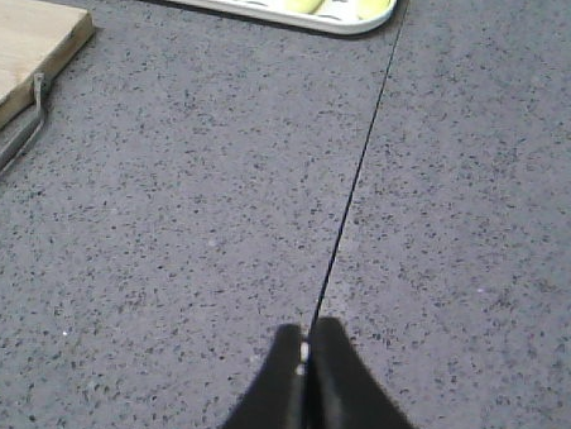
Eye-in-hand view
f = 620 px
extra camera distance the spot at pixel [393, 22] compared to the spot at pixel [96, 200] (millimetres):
96
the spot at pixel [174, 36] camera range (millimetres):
437
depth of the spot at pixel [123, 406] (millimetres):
272
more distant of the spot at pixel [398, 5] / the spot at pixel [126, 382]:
spot at pixel [398, 5]
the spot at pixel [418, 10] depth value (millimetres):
448
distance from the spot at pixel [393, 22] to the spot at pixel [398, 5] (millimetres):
21
